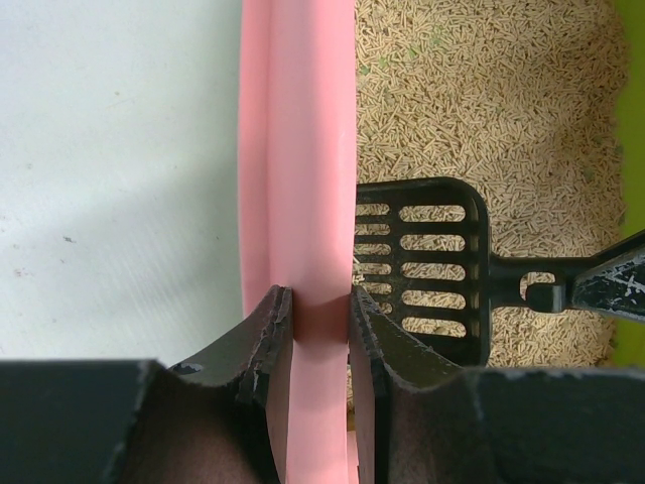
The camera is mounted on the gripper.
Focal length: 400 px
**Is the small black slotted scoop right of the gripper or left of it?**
It's right for the small black slotted scoop.

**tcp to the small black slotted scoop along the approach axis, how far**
0.011 m or so.

